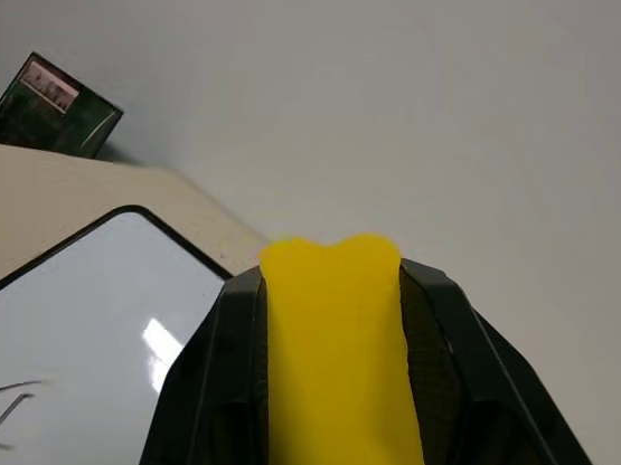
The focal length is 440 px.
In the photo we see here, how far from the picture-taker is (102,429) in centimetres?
13.9

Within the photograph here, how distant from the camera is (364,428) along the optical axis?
0.080 m

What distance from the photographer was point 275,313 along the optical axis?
0.090 meters

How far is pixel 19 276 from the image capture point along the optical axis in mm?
176

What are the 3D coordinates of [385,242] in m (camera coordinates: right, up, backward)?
(0.016, -0.002, -0.097)

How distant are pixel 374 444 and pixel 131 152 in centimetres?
77.4

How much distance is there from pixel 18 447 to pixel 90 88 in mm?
766

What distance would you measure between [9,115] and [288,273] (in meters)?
0.852

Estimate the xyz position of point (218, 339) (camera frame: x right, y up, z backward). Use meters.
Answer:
(-0.015, -0.017, -0.070)

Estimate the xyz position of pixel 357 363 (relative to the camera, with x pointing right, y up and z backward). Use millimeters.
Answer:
(9, -25, -85)

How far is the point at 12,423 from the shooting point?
0.455 feet

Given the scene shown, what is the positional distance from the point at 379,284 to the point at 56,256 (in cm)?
15.4

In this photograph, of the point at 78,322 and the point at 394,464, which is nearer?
the point at 394,464

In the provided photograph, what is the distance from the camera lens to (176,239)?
0.192 meters

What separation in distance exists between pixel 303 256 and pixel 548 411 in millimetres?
52

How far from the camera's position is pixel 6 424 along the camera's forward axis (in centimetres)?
13.8

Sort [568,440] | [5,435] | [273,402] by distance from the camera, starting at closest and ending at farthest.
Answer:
[568,440], [273,402], [5,435]

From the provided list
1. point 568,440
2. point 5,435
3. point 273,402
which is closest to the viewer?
point 568,440

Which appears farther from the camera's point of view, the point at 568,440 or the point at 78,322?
the point at 78,322

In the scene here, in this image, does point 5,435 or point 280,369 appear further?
point 5,435

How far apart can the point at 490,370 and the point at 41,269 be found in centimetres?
18.1

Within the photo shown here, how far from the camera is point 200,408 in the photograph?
0.060 metres

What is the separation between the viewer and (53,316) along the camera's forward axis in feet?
0.541
